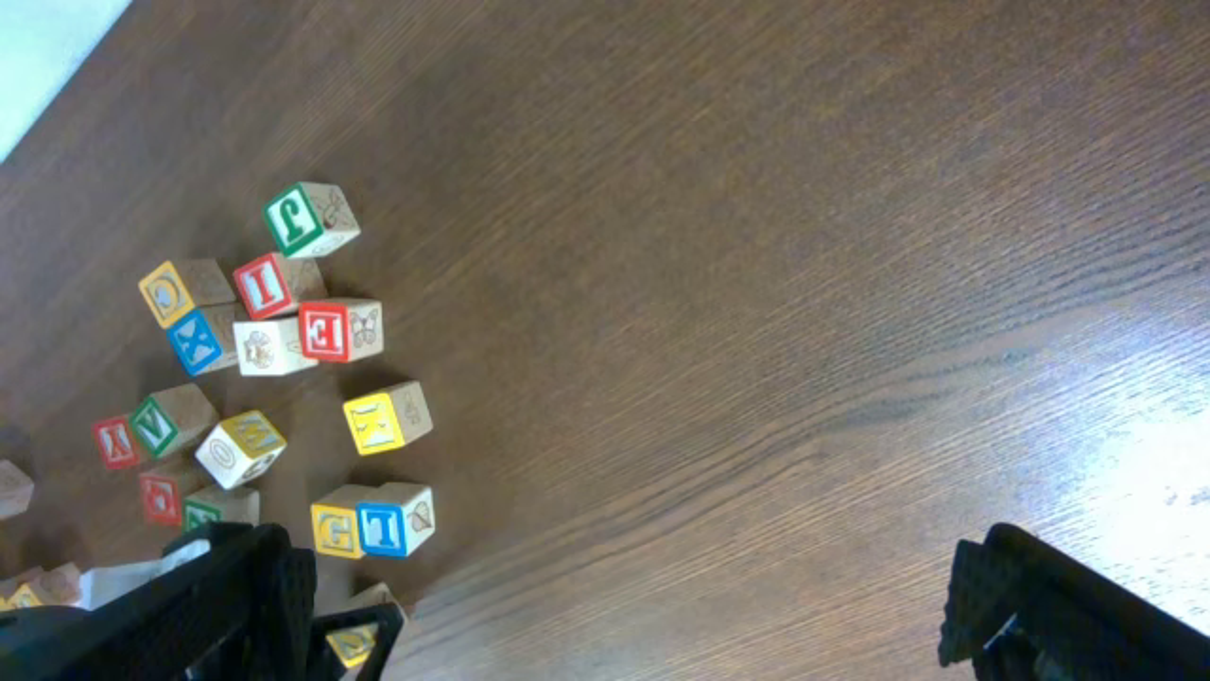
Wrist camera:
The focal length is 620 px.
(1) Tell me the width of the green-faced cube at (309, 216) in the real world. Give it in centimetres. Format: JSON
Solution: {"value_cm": 4.1}
